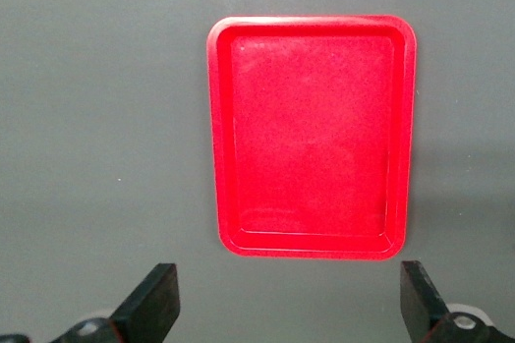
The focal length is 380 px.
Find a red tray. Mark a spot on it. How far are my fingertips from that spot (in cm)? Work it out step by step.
Where the fingertips would meet: pixel (290, 286), depth ≈ 16.4 cm
Red tray: pixel (313, 91), depth ≈ 51.3 cm
Ahead = object depth - fingertip depth = 51.3 - 16.4 = 34.9 cm
Right of the fingertips ≈ 0.8 cm
Down from the fingertips ≈ -13.1 cm
Distance = sqrt(ahead^2 + right^2 + down^2) = sqrt(34.9^2 + 0.8^2 + (-13.1)^2) = 37.3 cm
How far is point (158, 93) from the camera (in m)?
0.529
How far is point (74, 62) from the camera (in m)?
0.527
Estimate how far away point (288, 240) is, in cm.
56.0
